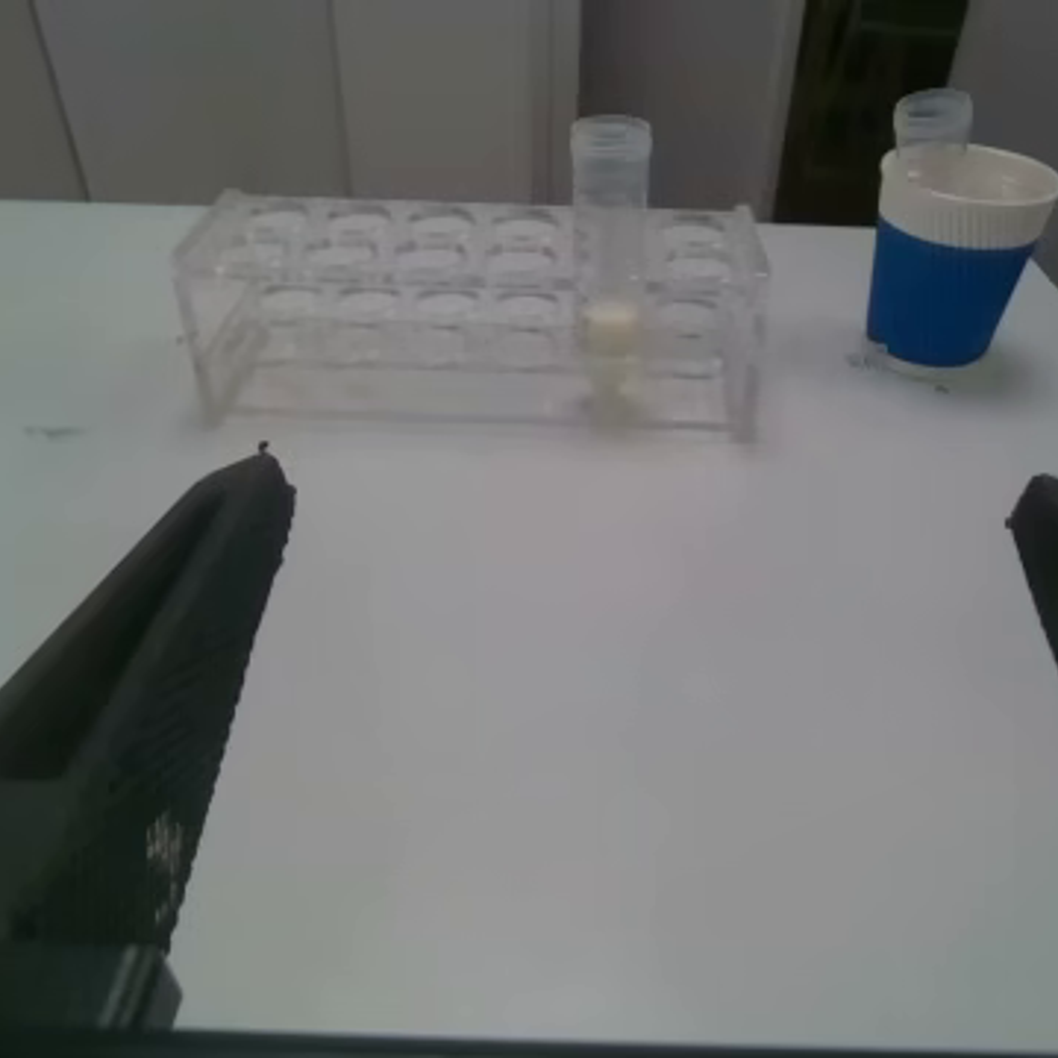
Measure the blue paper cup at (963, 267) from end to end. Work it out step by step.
True size ≈ 9.8 cm
Edge pixels: (953, 369), (975, 149)
Size in the image = √((975 - 953)² + (369 - 149)²) = 221 px
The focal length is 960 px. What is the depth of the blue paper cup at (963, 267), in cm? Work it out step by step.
Distance = focal length × true size / size in the image = 960 × 9.8 / 221 = 42.6 cm
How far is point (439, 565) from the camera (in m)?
0.346
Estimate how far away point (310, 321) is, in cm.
38.8
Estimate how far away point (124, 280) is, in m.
0.514
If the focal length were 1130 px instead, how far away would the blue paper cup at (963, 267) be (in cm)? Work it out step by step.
Distance = focal length × true size / size in the image = 1130 × 9.8 / 221 = 50.1 cm
